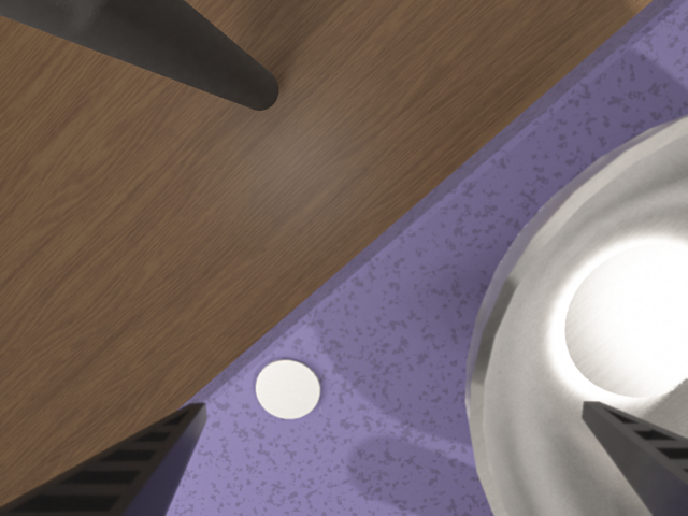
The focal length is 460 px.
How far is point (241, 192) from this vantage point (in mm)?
1093

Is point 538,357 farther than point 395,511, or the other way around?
point 395,511

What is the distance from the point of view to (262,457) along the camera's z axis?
0.569 feet

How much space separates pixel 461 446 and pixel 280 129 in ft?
3.20

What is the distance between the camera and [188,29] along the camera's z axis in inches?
19.78

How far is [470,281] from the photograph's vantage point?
0.15 meters

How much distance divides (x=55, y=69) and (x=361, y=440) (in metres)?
1.20

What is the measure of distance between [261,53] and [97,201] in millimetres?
524

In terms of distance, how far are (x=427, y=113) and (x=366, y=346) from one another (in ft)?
3.15

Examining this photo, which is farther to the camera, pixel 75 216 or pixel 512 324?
pixel 75 216

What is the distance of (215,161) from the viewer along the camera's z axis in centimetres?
107.9

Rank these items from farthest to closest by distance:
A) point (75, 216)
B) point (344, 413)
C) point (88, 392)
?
point (88, 392) → point (75, 216) → point (344, 413)

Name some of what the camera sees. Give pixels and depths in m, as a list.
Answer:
- coin [288,388]: 0.164 m

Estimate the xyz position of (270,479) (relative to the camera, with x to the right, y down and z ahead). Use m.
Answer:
(-0.028, 0.084, 0.176)

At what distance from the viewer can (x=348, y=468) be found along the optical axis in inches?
6.81

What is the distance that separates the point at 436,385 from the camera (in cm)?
16.4

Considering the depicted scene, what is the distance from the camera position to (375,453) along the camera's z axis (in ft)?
0.56

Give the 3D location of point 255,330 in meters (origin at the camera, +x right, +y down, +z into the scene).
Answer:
(-0.223, 0.182, 1.169)
